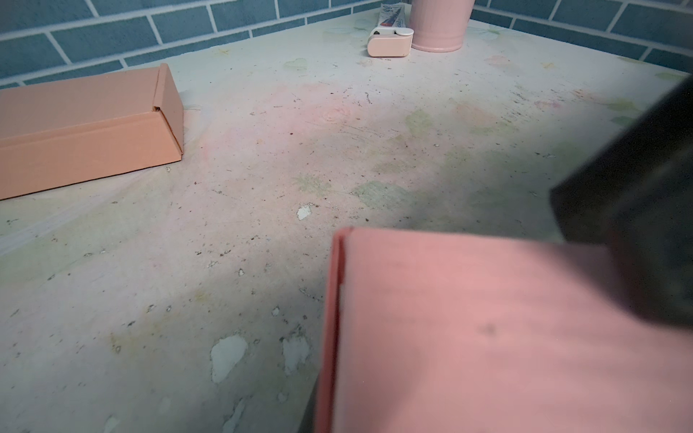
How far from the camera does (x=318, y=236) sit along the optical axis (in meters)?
0.17

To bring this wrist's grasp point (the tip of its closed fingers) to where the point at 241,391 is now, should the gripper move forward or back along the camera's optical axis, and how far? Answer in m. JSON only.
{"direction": "forward", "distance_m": 0.025}

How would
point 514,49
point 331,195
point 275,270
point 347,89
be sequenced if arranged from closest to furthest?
point 275,270 < point 331,195 < point 347,89 < point 514,49

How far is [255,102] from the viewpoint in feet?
0.97

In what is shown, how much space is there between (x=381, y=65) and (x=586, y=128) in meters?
0.26

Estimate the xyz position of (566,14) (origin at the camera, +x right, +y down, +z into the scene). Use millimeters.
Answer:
(413, -375, 440)

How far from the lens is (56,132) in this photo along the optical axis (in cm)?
18.5

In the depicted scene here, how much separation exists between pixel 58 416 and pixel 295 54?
45.2cm

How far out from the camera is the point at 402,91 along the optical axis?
1.011ft

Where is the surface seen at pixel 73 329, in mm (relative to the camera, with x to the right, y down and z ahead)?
(-152, 49, 139)

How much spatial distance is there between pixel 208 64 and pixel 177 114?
0.596ft

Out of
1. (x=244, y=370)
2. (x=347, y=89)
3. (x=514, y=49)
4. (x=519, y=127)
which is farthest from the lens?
(x=514, y=49)

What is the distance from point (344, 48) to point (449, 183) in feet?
1.09

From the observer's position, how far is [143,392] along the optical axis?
0.12m

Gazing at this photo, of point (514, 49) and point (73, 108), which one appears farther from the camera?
point (514, 49)

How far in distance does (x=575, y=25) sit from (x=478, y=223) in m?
0.54

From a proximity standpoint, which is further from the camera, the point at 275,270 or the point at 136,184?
the point at 136,184

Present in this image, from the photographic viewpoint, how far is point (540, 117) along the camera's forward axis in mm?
267

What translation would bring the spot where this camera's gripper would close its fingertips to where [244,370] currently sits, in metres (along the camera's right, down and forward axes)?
(-0.047, 0.013, 0.031)

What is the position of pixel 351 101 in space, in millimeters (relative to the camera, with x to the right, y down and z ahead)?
(17, -153, 294)

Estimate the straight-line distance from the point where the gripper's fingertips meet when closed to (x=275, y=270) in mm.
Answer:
81

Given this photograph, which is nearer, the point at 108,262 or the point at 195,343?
the point at 195,343

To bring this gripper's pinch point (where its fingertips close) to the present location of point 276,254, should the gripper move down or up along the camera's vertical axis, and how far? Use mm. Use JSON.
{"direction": "up", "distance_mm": 40}

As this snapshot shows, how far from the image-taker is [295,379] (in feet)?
0.40

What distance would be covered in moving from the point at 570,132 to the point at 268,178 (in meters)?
0.31

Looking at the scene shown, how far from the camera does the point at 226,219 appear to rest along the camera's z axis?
18.5 cm

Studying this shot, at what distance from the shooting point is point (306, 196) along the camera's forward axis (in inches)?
7.79
